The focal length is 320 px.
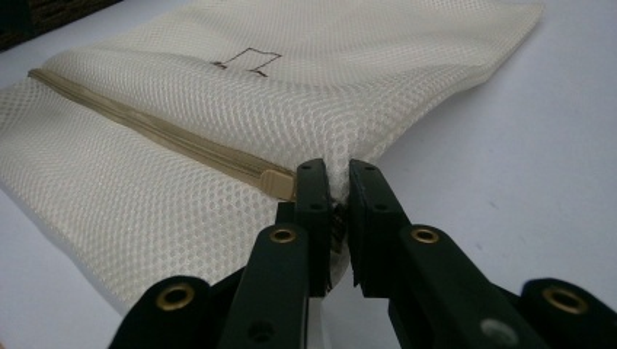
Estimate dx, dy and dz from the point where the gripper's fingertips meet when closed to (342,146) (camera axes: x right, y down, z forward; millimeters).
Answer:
(4, -17, 1)

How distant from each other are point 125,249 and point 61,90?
0.532ft

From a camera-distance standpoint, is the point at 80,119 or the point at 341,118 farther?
the point at 80,119

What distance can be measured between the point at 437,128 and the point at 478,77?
4.7 cm

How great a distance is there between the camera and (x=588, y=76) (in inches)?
8.58

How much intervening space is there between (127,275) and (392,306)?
102 mm

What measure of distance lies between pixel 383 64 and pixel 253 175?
15.1cm

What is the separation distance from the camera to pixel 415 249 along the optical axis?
0.065 m

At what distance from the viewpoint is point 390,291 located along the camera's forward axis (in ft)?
0.256

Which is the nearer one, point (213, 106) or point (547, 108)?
point (213, 106)

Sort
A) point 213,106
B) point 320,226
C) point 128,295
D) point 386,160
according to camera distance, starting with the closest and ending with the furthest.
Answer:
1. point 320,226
2. point 128,295
3. point 213,106
4. point 386,160

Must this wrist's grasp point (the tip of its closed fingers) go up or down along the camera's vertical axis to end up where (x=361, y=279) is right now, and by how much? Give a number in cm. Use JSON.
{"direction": "down", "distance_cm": 2.0}

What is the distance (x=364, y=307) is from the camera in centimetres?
13.4

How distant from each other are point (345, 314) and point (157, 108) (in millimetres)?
145

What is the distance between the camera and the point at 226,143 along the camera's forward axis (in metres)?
0.151

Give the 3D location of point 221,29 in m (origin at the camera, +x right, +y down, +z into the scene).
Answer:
(-0.079, -0.133, 0.289)

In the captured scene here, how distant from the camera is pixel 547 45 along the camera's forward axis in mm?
243

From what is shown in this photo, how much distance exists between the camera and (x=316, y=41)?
265 mm

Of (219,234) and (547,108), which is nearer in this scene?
(219,234)

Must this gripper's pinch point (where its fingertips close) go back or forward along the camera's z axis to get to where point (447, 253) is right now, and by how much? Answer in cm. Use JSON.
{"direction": "back", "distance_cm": 4.9}

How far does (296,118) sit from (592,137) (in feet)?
0.596

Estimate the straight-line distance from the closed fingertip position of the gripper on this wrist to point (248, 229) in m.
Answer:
0.035

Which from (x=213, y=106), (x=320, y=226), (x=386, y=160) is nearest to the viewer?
(x=320, y=226)

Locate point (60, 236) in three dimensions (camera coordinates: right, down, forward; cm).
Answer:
(-12.5, 3.1, 15.9)

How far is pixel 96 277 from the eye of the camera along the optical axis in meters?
0.140

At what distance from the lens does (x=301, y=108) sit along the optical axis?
0.127 meters

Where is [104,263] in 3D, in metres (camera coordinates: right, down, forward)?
(-0.085, 0.038, 0.131)
